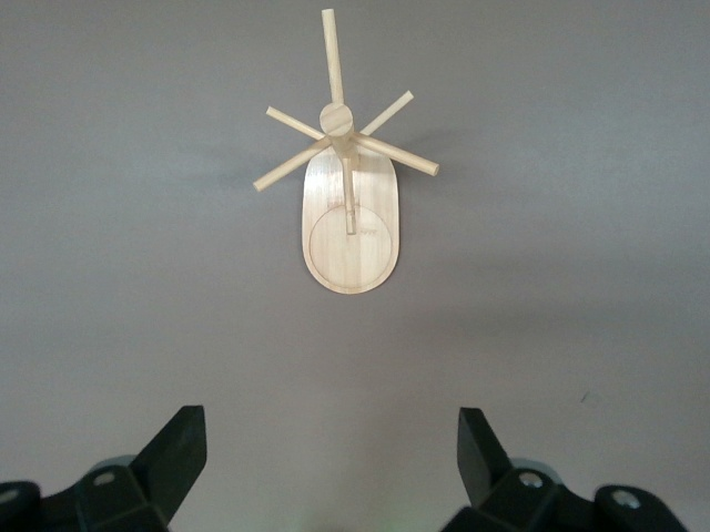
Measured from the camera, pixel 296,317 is 64 cm away.
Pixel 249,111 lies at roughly 60 cm from the camera.
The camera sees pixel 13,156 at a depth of 61 cm.
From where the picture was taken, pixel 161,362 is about 65 cm away.
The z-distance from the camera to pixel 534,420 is 65 cm.
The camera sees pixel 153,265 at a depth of 63 cm.
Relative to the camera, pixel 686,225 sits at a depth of 61 cm.
